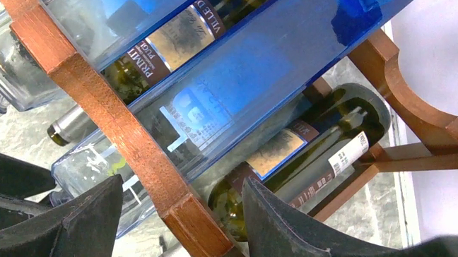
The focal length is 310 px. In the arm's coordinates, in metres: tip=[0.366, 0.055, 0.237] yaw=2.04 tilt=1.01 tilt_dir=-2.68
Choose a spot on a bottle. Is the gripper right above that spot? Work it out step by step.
Bottle: pixel (323, 142)
Where the gripper would land: (181, 183)
Offset right in the image ≈ 0.138 m
Offset up in the image ≈ 0.044 m
Image right, in the arm's axes = (cos(yaw), sin(yaw)) = (cos(2.04), sin(2.04)) = (-0.452, 0.892)
Image up, in the arm's axes = (-sin(yaw), cos(yaw)) = (-0.892, -0.452)
Move = offset right × image right + offset up × image up = 0.138 × (-0.452, 0.892) + 0.044 × (-0.892, -0.452) = (-0.102, 0.103) m
Goal = tip + move = (0.366, 0.055) + (-0.102, 0.103) = (0.264, 0.158) m
Distance to move = √((-0.102)² + 0.103²) = 0.145 m
Lined up (within 0.02 m)? 0.145 ≥ 0.02, so no
